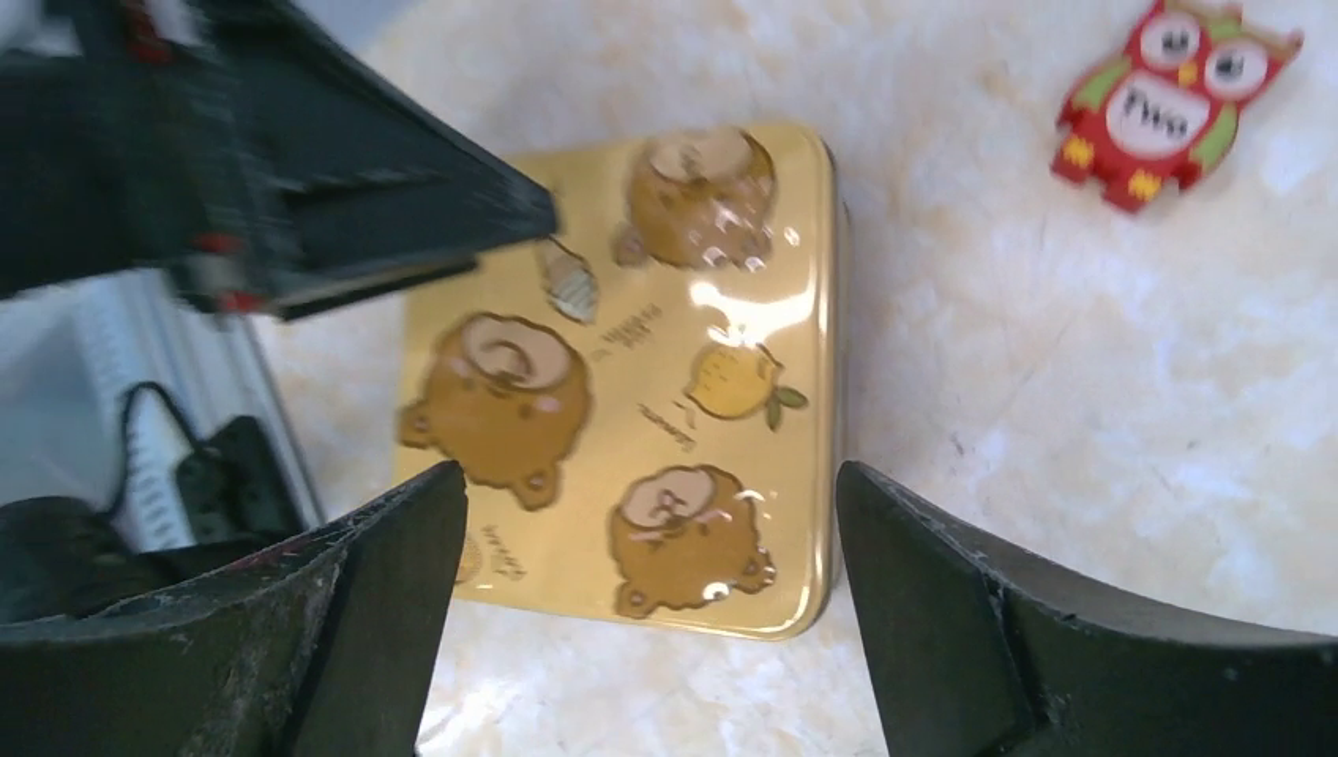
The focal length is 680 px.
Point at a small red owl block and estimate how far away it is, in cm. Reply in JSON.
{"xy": [1149, 117], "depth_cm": 23.8}
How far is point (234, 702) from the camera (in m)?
0.067
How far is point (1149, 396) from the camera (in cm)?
24.7
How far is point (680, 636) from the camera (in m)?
0.302
